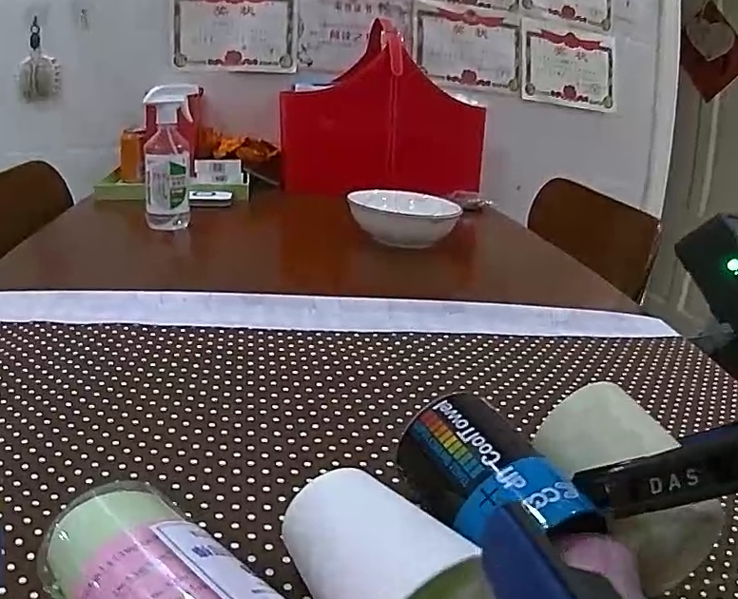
Tell me whether the paper cup at pixel x=387, y=577 is closer to the camera than the white bowl at pixel x=403, y=216.
A) No B) Yes
Answer:
B)
I'd like to know how much farther the red bag at pixel x=382, y=121 is than the spray bottle at pixel x=165, y=168 from where the camera is.
A) 267.3 cm B) 69.5 cm C) 35.5 cm D) 136.3 cm
Answer:
C)
What distance separates point x=678, y=341 from the camera?
A) 62.5 cm B) 39.5 cm
Answer:
A)
What's the spatial distance between the white bowl at pixel x=403, y=216 and the red bag at pixel x=382, y=121?
A) 41.8 cm B) 103.5 cm C) 26.6 cm D) 65.8 cm
Answer:
A)
Answer this for the image: point x=29, y=414 closer to the camera than point x=264, y=83?
A) Yes B) No
Answer:
A)
between point x=492, y=327 and point x=612, y=78 which is further from camera
A) point x=492, y=327 B) point x=612, y=78
Answer:
B)
